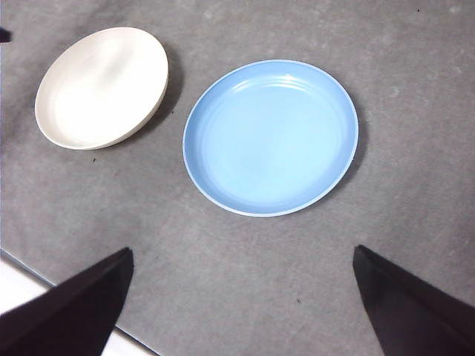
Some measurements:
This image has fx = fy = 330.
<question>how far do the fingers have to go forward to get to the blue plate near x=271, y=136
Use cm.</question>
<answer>28.6</answer>
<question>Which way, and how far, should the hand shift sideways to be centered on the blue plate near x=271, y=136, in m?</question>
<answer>right by 0.033</answer>
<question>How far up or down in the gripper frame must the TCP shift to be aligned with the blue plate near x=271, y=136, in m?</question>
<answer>down by 0.028</answer>
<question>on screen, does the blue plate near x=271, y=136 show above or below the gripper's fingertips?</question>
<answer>above</answer>
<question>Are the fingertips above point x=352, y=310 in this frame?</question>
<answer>yes</answer>
